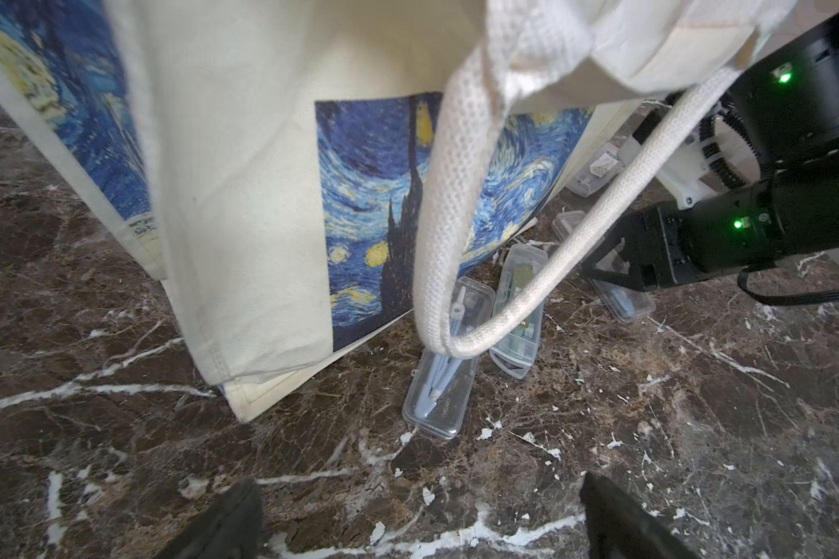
Q1. Going 6 centimetres along the direction the fingers point: short of the blue case at pixel 435,400 still?
A) Yes B) No
A1. A) Yes

Q2. Is the blue case at pixel 435,400 found on the right side of the jaws from the camera's view?
A) Yes B) No
A2. A) Yes

Q3. Would the gripper have to move left or right to meet the green-labelled case at pixel 512,355?
A) right B) left
A3. A) right

Q4. How much more must the gripper move forward for its fingers to be level with the green-labelled case at pixel 512,355?
A) 18 centimetres B) 13 centimetres
A4. A) 18 centimetres

